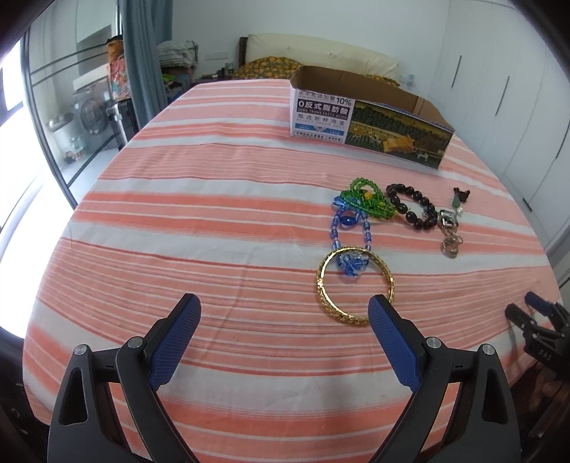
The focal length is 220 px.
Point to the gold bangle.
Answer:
[355, 286]

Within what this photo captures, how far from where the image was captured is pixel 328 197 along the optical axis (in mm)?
235

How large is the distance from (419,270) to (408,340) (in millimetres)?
141

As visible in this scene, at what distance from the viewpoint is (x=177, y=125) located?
340 mm

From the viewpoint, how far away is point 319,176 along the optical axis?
259 millimetres

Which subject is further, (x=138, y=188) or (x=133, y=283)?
(x=138, y=188)

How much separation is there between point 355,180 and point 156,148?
0.974 ft

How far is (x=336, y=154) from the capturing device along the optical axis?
0.300 metres

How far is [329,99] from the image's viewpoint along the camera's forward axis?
0.873 feet

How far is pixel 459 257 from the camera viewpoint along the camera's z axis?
0.640 ft

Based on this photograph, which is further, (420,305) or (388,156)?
(388,156)

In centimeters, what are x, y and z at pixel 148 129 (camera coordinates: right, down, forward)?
(-26.4, -21.0, 33.5)

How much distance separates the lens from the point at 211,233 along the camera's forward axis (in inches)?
7.52

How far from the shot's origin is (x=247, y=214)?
0.209 m

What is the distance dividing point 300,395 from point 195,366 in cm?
7.1

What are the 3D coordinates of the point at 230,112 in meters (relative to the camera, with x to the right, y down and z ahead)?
(-0.105, -0.249, 0.384)

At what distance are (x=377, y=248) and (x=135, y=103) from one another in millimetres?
1867

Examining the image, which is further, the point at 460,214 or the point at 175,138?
the point at 175,138
